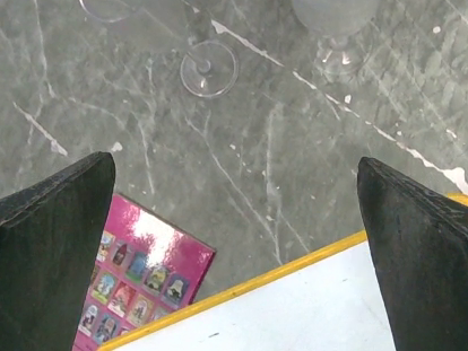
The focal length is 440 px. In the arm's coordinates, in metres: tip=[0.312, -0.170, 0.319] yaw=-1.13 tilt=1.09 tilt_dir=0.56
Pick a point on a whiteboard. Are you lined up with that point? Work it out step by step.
Whiteboard: pixel (315, 322)
Going straight down, the gripper lands at: (315, 192)
Error right in the image ≈ 0.007 m
Error up in the image ≈ -0.095 m
Image right, in the arm's axes = (cos(yaw), sin(yaw)) = (cos(-1.13), sin(-1.13)) = (0.427, -0.904)
Image up, in the arm's axes = (-sin(yaw), cos(yaw)) = (0.904, 0.427)
Move = error right × image right + error up × image up = 0.007 × (0.427, -0.904) + (-0.095) × (0.904, 0.427) = (-0.083, -0.047) m
Target = tip + move = (0.312, -0.170) + (-0.083, -0.047) = (0.229, -0.217) m
Distance to move = √((-0.083)² + (-0.047)²) = 0.095 m
Lined up (within 0.02 m)? 0.095 ≥ 0.02, so no
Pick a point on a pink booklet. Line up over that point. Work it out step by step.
Pink booklet: pixel (150, 265)
Going straight down, the gripper lands at: (315, 192)
Error right in the image ≈ -0.171 m
Error up in the image ≈ -0.076 m
Image right, in the arm's axes = (cos(yaw), sin(yaw)) = (cos(-1.13), sin(-1.13)) = (0.427, -0.904)
Image up, in the arm's axes = (-sin(yaw), cos(yaw)) = (0.904, 0.427)
Move = error right × image right + error up × image up = -0.171 × (0.427, -0.904) + (-0.076) × (0.904, 0.427) = (-0.142, 0.122) m
Target = tip + move = (0.312, -0.170) + (-0.142, 0.122) = (0.170, -0.048) m
Distance to move = √((-0.142)² + 0.122²) = 0.187 m
Lined up to begin with (within 0.02 m)? 0.187 ≥ 0.02, so no
